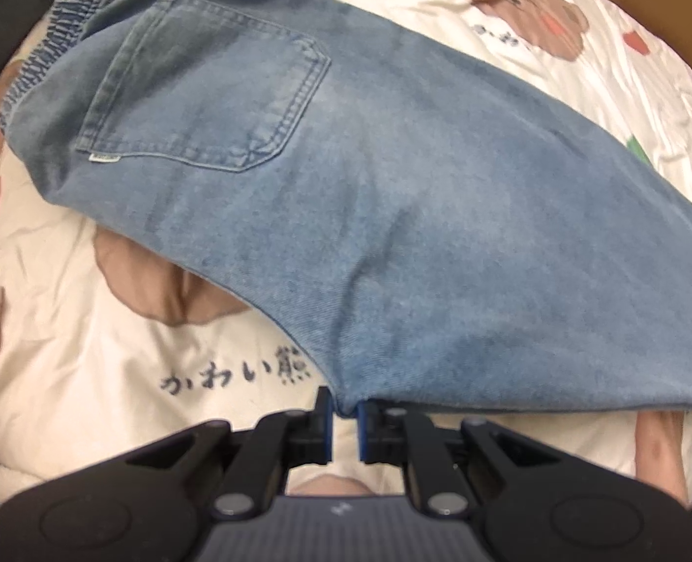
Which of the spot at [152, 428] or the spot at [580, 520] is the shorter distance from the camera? The spot at [580, 520].
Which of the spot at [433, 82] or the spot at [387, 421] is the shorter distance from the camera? The spot at [387, 421].
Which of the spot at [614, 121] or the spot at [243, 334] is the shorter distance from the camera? The spot at [243, 334].
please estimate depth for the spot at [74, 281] 23.4 centimetres.
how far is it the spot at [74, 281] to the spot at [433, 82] 32.1 centimetres.
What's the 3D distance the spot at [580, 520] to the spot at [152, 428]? 26.0 centimetres.
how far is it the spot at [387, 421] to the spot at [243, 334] 15.6 centimetres.
